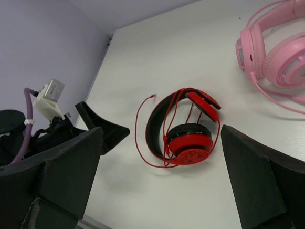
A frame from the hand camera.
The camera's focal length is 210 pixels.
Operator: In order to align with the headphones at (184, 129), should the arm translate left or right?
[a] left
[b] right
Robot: b
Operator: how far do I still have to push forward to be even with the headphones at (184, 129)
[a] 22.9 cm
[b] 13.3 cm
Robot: b
